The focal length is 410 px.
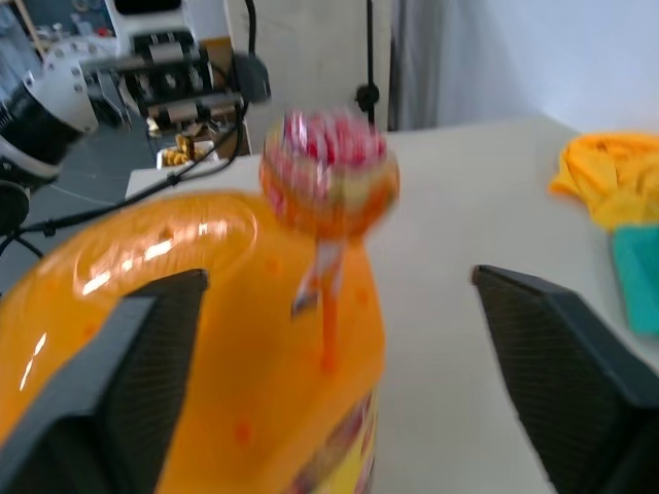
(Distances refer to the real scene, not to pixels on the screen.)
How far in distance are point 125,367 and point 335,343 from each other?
0.068m

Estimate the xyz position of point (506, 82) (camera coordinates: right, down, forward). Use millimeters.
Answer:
(388, -342, 845)

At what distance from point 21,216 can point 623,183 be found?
2.135 feet

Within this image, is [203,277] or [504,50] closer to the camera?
[203,277]

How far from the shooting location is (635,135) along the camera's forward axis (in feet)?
1.783

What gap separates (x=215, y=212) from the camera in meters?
0.157

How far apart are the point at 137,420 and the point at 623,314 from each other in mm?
421

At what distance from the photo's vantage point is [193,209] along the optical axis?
162mm

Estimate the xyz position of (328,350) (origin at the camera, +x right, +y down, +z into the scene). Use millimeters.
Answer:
(2, 30, 117)

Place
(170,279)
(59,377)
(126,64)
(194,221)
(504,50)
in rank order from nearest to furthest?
(59,377) < (170,279) < (194,221) < (126,64) < (504,50)

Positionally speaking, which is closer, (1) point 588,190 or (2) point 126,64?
(2) point 126,64

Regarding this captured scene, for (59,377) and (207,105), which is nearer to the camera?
(59,377)

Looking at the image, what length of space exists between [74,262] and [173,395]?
0.097 meters

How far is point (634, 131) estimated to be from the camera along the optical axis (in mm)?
589

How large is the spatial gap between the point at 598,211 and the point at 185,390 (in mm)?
535

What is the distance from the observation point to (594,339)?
2.57 inches

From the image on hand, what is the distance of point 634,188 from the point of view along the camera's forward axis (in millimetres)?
482

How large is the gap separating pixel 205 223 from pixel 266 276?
0.134ft

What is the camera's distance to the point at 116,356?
0.061 m

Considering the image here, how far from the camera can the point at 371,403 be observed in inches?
5.85

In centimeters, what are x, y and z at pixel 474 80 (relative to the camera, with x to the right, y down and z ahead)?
(35.7, -38.5, 94.2)

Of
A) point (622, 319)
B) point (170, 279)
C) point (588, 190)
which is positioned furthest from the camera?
point (588, 190)

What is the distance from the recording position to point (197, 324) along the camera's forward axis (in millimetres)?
93
